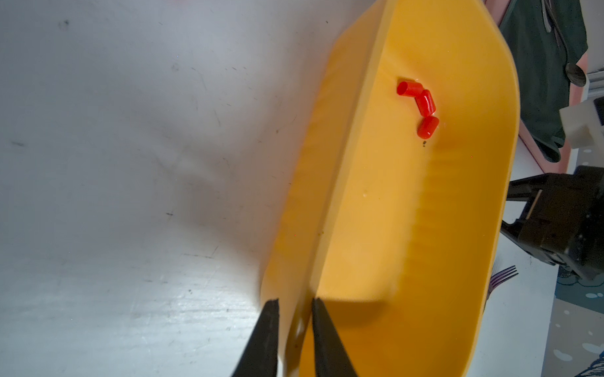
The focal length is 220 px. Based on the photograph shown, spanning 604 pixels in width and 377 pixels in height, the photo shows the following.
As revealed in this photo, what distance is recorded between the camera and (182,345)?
0.411 feet

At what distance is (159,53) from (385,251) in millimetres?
206

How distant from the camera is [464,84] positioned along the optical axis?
0.614ft

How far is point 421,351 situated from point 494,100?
7.63 inches

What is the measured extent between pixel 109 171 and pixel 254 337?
9.7cm

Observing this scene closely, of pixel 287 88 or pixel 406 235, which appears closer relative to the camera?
pixel 287 88

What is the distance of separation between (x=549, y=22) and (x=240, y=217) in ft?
1.84

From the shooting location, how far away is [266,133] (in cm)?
14.0

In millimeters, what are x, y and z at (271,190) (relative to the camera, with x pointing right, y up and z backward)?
(-20, -1, -145)

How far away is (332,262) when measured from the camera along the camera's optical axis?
170 millimetres

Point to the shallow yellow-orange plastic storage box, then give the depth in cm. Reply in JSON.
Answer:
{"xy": [460, 230], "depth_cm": 18.6}

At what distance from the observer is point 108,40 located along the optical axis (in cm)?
9.8

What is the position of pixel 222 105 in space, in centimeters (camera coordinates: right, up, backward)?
(-4.6, 4.5, -12.5)

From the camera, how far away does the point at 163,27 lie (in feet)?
0.35

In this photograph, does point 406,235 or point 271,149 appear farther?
point 406,235

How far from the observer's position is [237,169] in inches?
5.23

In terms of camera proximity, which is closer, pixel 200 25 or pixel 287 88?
pixel 200 25

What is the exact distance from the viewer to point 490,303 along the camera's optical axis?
13.14 inches
